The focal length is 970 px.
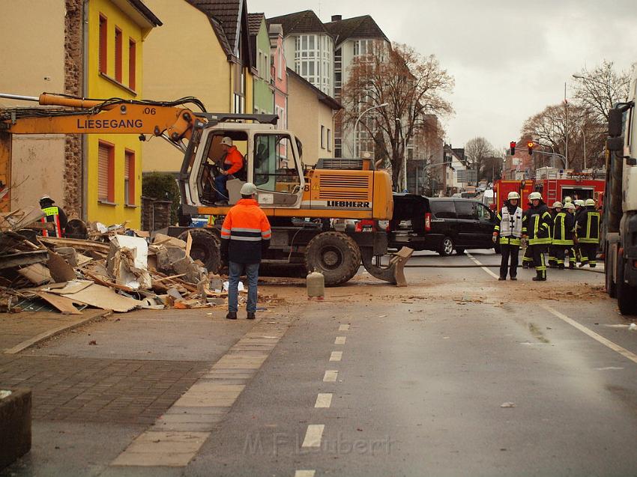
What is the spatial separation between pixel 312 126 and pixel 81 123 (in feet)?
183

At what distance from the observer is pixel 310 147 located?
237 ft

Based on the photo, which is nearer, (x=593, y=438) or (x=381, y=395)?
(x=593, y=438)

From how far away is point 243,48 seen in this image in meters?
49.2

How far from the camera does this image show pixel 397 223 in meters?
32.5

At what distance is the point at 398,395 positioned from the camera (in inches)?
302

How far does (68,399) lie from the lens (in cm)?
743

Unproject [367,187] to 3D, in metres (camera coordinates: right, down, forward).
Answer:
(1.00, -1.04, 19.88)

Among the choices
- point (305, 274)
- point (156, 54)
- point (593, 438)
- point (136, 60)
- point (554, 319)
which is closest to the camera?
point (593, 438)

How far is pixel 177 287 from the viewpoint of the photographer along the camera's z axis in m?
16.2

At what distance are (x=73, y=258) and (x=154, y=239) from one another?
12.4 ft

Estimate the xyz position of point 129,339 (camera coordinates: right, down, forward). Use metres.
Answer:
(-2.11, 1.13, 10.83)

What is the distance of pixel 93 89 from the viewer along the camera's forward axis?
86.4 ft

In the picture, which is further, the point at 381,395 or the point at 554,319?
the point at 554,319

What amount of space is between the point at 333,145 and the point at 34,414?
241 ft

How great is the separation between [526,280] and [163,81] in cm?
2718

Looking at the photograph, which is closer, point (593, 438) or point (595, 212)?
point (593, 438)

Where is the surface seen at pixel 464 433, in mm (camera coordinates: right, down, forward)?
(951, 1272, 6348)

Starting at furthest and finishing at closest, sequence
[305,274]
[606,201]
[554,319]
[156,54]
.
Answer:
[156,54] → [305,274] → [606,201] → [554,319]

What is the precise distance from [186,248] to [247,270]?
5.50 metres

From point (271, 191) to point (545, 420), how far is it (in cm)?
1345

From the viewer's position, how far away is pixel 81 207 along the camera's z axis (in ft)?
84.5

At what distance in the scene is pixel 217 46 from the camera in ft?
149
